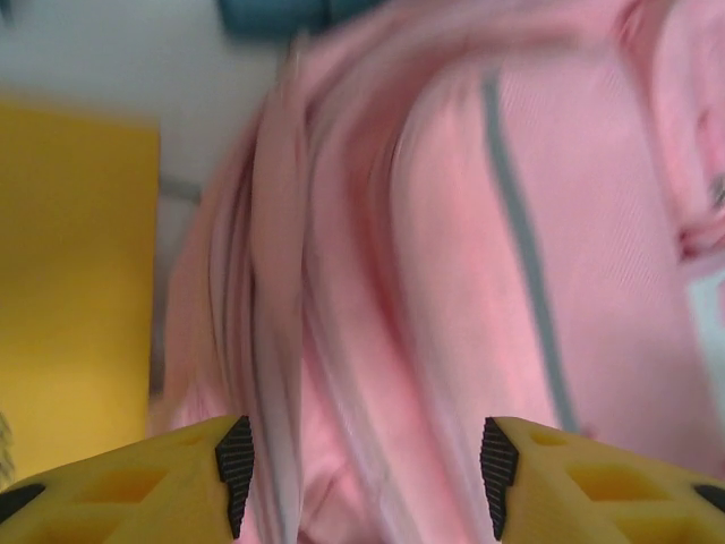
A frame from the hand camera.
Tell me the distance between the camera and point (387, 321).
[a] 15 centimeters
[b] 31 centimeters
[a] 15 centimeters
I'm trying to tell which is farther from the camera, point (363, 453) or point (681, 104).
[a] point (681, 104)
[b] point (363, 453)
[a] point (681, 104)
How far is point (151, 24) away from point (60, 434)?
[a] 24 centimeters
[b] 14 centimeters
[b] 14 centimeters
Check whether the distance from the camera to point (253, 103) is below 7 centimeters.
[a] No
[b] Yes
[a] No
Out of point (60, 434) and point (151, 24), which one is the farther away?
[a] point (151, 24)
[b] point (60, 434)
[a] point (151, 24)
